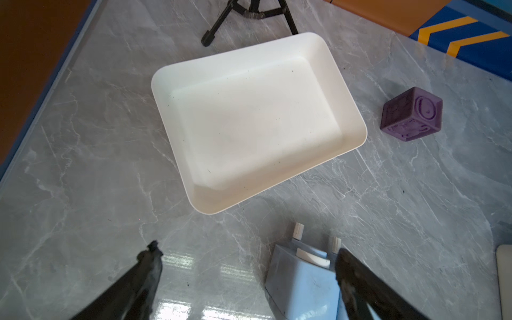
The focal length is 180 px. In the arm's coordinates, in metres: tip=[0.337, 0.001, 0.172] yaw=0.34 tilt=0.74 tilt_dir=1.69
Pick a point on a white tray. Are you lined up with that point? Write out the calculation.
White tray: at (260, 114)
Spot straight below the gripper: (228, 227)
Error right in the picture ≈ 0.045 m
Error up in the picture ≈ 0.158 m
Picture right, in the arm's axes = (cos(yaw), sin(yaw)) = (cos(0.34), sin(0.34)) = (0.943, 0.333)
Picture up, in the arm's axes = (-sin(yaw), cos(yaw)) = (-0.333, 0.943)
Move = error right × picture right + error up × picture up = 0.045 × (0.943, 0.333) + 0.158 × (-0.333, 0.943) = (-0.010, 0.164) m
New position = tip + move = (0.337, 0.001) + (-0.010, 0.164) = (0.327, 0.165) m
Length of the move = √((-0.010)² + 0.164²) = 0.164 m
Lined up (within 0.02 m)? 0.164 ≥ 0.02, so no
